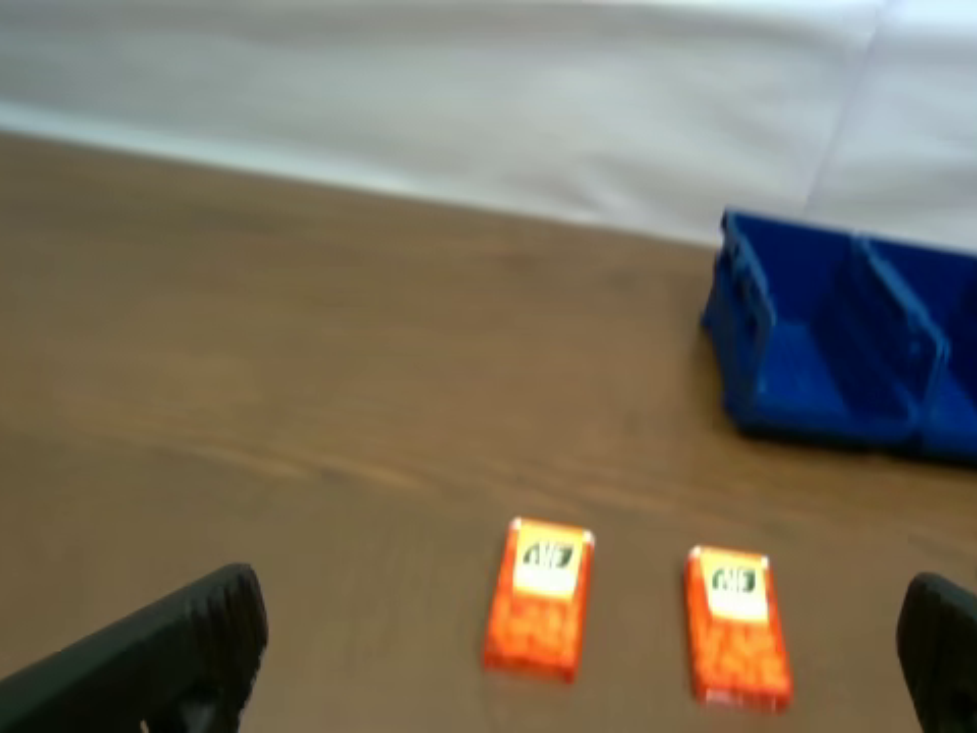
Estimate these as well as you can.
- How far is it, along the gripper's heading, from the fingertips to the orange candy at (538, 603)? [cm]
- 12.2 centimetres.
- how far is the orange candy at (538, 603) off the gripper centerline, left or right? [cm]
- Left by 2.0 centimetres.
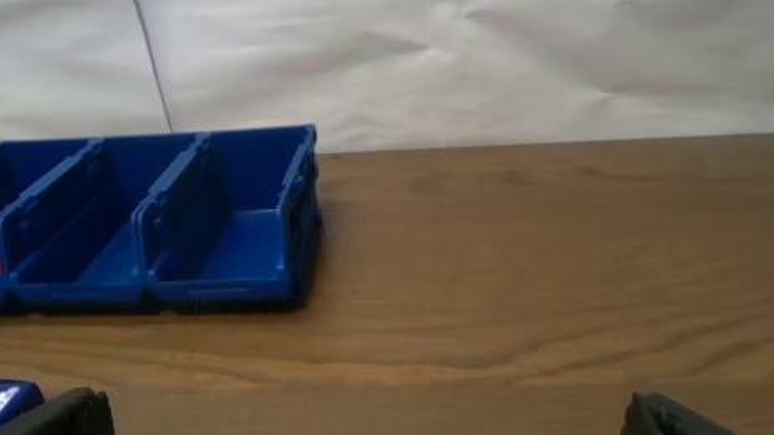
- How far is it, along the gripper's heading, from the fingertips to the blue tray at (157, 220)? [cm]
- 25.1 centimetres.
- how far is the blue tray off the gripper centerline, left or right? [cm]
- Left by 14.9 centimetres.
